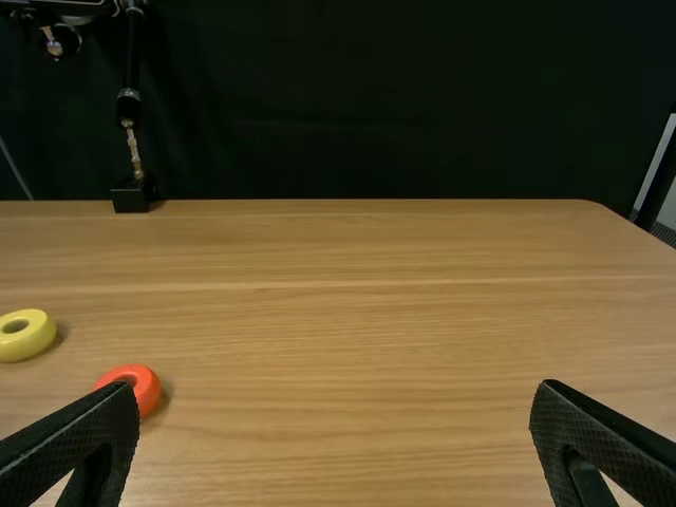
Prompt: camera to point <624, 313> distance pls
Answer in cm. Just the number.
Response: 39.2

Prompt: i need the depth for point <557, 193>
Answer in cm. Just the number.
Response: 75.8

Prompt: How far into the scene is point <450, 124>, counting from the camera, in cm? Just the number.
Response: 68.6

